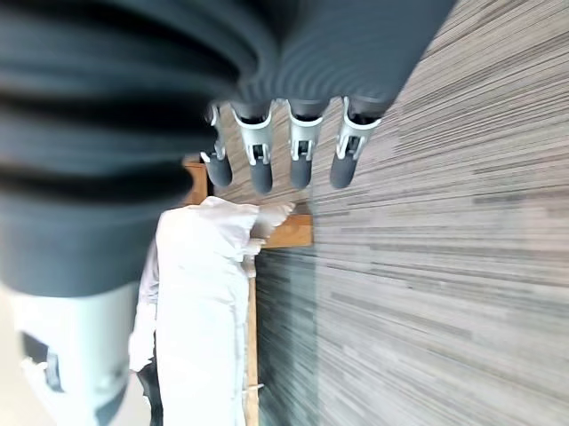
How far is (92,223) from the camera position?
0.216 ft

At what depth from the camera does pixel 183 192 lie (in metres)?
0.076

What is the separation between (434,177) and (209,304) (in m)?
0.771

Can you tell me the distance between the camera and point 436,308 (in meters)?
0.726

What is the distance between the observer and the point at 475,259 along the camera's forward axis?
645 millimetres

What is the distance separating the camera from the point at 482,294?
0.636 metres

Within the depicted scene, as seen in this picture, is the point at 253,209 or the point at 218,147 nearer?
the point at 218,147

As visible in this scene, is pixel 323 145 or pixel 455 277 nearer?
pixel 455 277

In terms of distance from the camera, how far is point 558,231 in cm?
52.3

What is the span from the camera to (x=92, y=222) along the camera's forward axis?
66 millimetres

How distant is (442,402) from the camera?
715mm

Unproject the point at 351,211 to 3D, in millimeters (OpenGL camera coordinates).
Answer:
(278, 52, -969)

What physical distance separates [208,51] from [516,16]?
81.6 centimetres

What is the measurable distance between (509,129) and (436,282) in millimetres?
380

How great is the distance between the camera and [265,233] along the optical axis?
1043mm

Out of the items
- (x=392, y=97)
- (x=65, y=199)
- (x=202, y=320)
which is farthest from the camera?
(x=202, y=320)

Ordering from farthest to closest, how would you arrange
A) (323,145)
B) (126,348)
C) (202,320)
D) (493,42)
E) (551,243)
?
(323,145) > (202,320) > (493,42) > (551,243) > (126,348)

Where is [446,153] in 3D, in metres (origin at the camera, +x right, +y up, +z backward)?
(0.431, 0.178, -0.691)

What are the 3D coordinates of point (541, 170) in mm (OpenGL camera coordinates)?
(523, 108, -539)

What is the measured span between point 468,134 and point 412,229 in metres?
0.261

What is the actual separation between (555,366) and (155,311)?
3.603 feet

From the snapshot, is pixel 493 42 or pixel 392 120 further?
pixel 392 120

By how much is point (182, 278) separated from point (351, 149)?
2.873 feet
